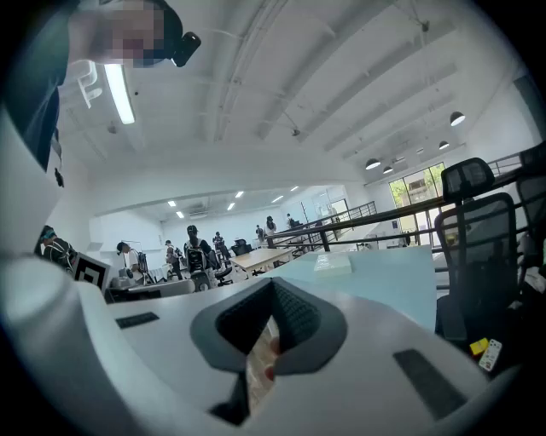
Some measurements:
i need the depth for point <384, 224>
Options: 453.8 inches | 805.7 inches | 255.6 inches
255.6 inches

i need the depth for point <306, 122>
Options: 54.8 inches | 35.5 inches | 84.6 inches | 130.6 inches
130.6 inches

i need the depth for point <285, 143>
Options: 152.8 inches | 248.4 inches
152.8 inches

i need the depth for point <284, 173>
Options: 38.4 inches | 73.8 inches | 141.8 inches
141.8 inches

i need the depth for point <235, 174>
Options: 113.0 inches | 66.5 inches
113.0 inches

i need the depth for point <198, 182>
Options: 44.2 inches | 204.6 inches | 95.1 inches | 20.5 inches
95.1 inches

